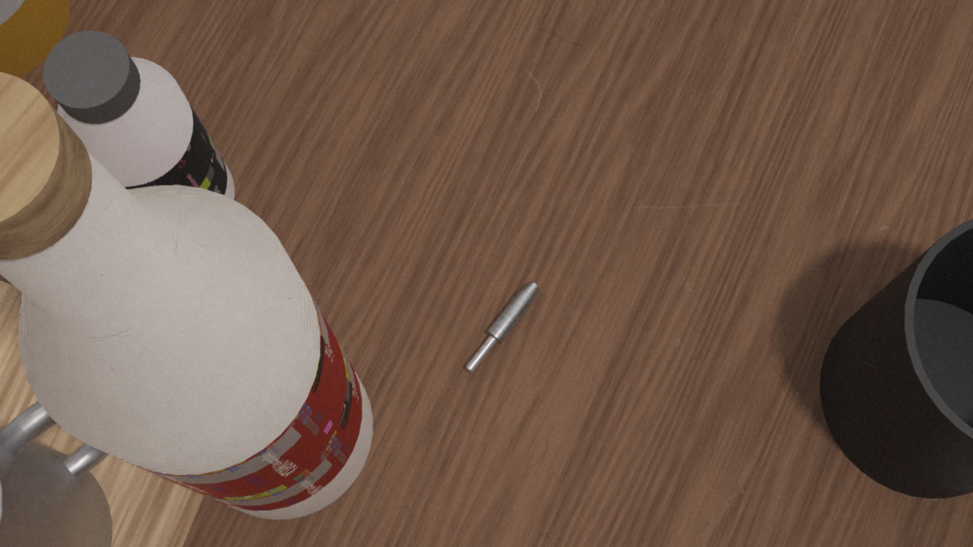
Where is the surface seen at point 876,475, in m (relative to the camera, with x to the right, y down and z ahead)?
(0.159, 0.082, 0.472)

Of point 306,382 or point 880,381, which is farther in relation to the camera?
point 880,381

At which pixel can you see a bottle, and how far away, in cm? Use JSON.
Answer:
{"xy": [132, 115], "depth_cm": 41.7}

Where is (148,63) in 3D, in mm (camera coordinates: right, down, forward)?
(-128, -79, 437)

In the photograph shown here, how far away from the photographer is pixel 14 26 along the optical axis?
0.51m

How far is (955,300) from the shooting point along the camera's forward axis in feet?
1.61

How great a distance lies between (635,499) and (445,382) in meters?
0.09

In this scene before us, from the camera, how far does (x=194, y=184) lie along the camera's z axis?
1.540 feet

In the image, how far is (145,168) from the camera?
1.420 feet

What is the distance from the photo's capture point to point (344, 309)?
19.86 inches

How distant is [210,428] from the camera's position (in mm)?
297

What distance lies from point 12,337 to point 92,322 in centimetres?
27.5

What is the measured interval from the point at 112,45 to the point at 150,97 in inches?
0.96

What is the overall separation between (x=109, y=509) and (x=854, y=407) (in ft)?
1.00

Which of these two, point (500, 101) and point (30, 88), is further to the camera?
point (500, 101)

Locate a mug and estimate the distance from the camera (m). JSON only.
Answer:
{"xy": [49, 489], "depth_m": 0.416}

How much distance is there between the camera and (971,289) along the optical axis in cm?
47.6

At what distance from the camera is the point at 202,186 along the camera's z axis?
18.78 inches

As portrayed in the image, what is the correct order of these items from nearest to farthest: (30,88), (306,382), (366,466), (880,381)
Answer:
(30,88), (306,382), (880,381), (366,466)
